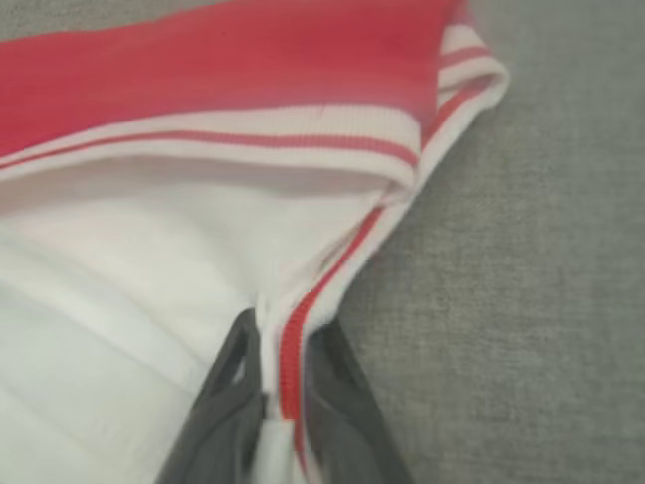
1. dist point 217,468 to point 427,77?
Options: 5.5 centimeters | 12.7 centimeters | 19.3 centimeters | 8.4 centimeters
8.4 centimeters
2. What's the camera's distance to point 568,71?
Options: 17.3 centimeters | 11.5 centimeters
11.5 centimeters
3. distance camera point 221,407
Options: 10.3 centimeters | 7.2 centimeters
7.2 centimeters
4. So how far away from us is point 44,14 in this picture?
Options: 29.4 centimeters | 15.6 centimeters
15.6 centimeters
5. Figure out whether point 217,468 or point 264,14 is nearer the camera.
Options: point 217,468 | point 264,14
point 217,468
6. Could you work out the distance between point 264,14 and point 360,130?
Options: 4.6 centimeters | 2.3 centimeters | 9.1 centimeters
4.6 centimeters
